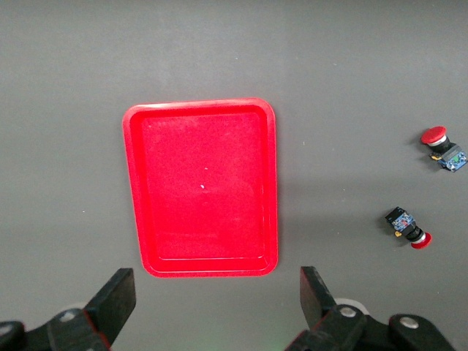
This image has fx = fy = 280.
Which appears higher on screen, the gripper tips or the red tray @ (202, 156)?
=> The red tray @ (202, 156)
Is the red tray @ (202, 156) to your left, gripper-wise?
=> Yes
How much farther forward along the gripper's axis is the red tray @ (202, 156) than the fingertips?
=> Approx. 0.370 meters
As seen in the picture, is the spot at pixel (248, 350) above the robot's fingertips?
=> No
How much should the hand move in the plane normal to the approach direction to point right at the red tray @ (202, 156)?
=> Left 0.053 meters, up 0.070 meters
